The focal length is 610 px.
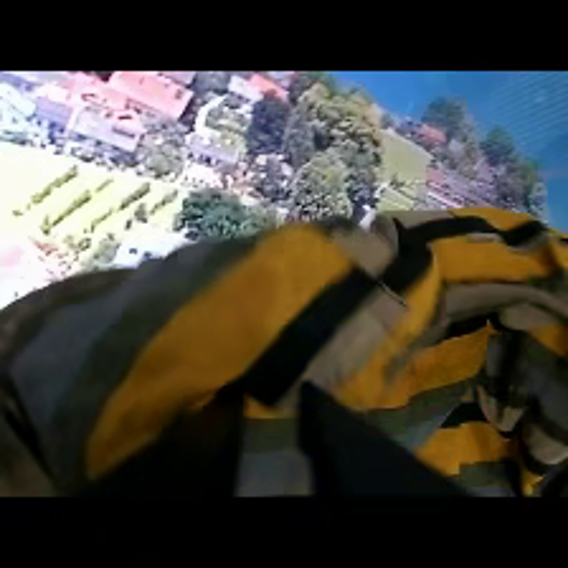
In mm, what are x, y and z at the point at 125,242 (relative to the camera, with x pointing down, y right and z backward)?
(-23, -63, -274)

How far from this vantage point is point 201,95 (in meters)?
0.289

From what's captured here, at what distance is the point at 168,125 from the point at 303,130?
0.266 feet

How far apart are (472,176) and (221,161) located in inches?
8.15

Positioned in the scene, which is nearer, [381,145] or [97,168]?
[97,168]

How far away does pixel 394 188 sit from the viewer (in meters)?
0.376

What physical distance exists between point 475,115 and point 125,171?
0.860ft

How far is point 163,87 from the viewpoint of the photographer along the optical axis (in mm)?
277

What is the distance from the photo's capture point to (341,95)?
0.342 metres

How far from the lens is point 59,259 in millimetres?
258

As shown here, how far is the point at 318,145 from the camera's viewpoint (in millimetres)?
336

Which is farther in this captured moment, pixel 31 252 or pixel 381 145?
pixel 381 145

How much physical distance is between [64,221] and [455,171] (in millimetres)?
268

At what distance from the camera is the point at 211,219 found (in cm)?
30.0

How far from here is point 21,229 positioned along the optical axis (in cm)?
24.7

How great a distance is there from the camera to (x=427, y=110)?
15.23 inches

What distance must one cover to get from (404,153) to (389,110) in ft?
0.095

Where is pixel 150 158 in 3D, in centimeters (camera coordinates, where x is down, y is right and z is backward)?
(-6.2, -5.3, -27.7)

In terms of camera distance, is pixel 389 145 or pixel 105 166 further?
pixel 389 145

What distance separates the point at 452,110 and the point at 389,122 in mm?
63

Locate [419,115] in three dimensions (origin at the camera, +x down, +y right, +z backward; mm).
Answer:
(-113, 97, -383)
